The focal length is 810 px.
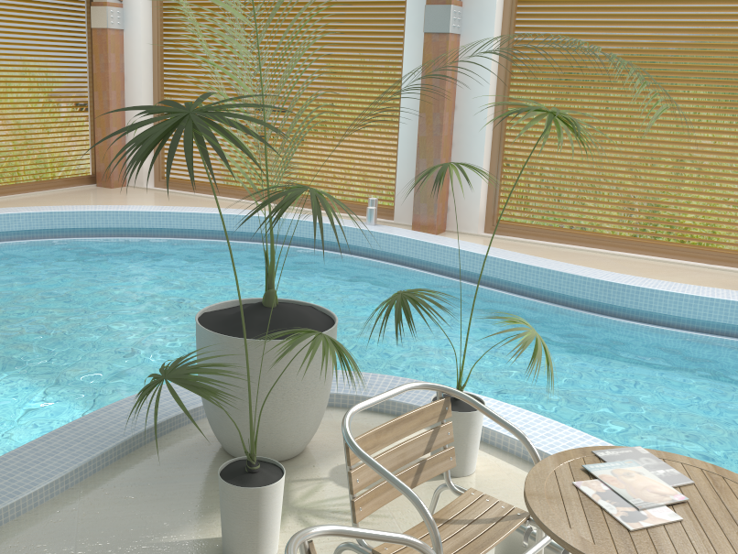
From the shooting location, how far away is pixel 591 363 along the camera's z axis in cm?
609

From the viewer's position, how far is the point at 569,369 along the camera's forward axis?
5930 millimetres

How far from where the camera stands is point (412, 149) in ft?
30.9

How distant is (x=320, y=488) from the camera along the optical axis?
355 cm

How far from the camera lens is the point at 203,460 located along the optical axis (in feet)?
12.2

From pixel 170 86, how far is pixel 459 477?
919 centimetres

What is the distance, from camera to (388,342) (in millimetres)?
6302

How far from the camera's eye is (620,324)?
708 centimetres

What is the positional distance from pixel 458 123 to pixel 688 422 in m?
4.86

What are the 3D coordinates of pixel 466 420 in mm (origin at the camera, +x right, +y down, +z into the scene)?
(431, 638, 3639)

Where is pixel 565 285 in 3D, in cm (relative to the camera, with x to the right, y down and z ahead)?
(177, 7, 743)

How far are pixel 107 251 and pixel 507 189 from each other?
31.7 feet

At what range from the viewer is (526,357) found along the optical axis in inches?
241

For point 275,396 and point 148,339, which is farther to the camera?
point 148,339

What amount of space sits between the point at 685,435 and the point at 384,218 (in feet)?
18.4

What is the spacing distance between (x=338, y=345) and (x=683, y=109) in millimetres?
6704

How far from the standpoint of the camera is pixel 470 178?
30.1ft

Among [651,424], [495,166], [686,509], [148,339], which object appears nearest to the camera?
[686,509]

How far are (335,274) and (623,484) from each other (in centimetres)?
618

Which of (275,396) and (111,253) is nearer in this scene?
(275,396)

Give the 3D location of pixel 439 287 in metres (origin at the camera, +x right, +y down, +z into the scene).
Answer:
(0.69, 0.11, 7.96)

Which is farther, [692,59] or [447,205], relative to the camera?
[447,205]

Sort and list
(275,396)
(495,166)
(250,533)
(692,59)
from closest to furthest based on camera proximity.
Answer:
(250,533) < (275,396) < (692,59) < (495,166)
